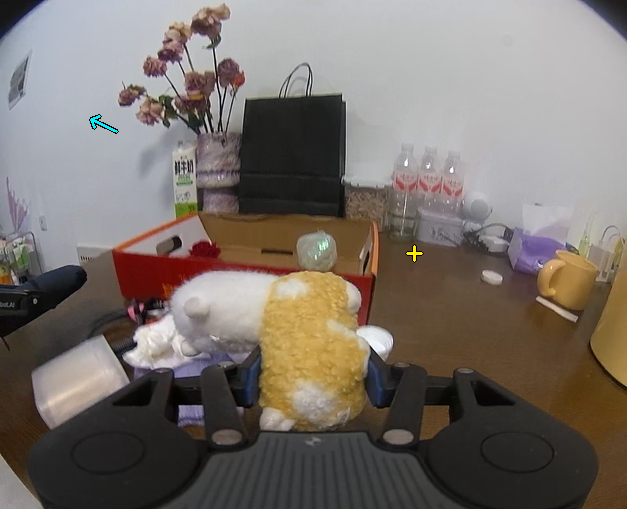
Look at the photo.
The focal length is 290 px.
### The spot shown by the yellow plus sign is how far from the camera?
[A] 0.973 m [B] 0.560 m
[B]

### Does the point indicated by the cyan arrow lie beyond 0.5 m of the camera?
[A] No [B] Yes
[B]

